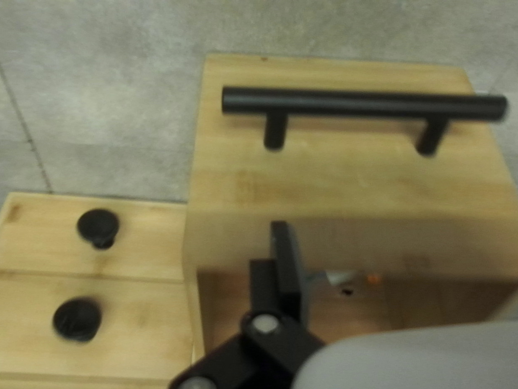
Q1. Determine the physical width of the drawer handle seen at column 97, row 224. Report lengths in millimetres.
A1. 31 mm.

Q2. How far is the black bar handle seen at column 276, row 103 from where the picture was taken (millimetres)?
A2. 212 mm.

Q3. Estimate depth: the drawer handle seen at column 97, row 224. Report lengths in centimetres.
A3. 35.0 cm.

